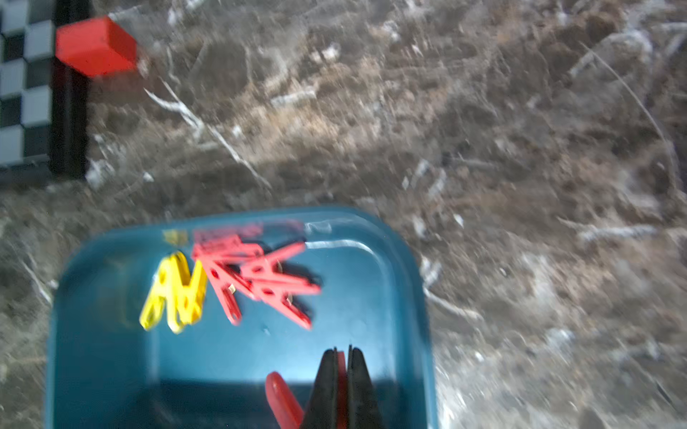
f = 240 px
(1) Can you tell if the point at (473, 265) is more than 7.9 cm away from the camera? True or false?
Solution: true
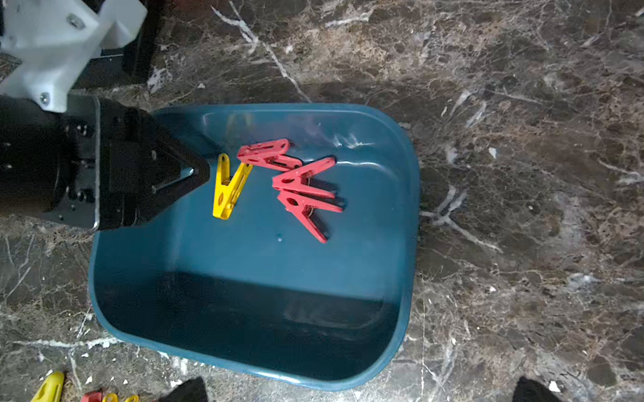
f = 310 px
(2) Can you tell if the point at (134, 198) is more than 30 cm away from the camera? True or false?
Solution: false
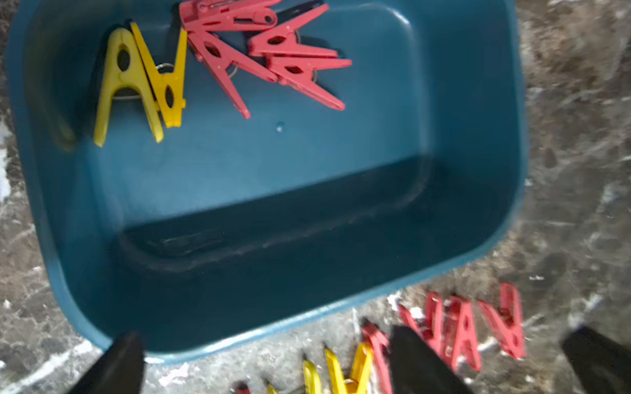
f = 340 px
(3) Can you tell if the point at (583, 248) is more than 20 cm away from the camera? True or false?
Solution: true
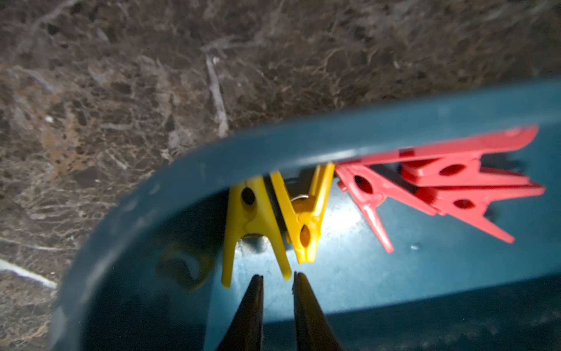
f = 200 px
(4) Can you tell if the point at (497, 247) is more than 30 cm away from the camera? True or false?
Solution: false
